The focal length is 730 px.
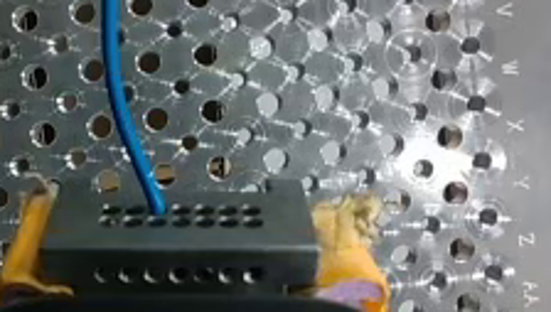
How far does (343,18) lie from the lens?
262mm

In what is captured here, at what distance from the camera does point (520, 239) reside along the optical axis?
27.4cm

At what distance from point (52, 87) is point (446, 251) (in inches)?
5.93

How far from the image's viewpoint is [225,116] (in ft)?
0.850

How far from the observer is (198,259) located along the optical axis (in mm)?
107

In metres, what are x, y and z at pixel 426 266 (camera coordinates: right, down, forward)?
(0.053, 0.039, 0.271)

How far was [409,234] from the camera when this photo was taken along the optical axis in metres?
0.269

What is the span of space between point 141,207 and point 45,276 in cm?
1.9

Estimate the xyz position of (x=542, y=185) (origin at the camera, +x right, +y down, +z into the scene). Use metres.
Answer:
(0.093, 0.011, 0.274)

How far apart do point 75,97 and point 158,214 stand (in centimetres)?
15.0

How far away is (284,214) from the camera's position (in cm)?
11.7

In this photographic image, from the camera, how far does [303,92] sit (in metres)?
0.262

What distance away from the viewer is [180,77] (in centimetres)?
25.6

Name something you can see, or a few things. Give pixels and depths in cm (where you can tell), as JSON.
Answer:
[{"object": "blue cable", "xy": [109, 60]}, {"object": "connector", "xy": [200, 254], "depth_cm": 10.7}]

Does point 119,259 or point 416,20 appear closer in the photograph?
point 119,259

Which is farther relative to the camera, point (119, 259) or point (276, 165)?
point (276, 165)

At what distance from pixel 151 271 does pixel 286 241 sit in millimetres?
21
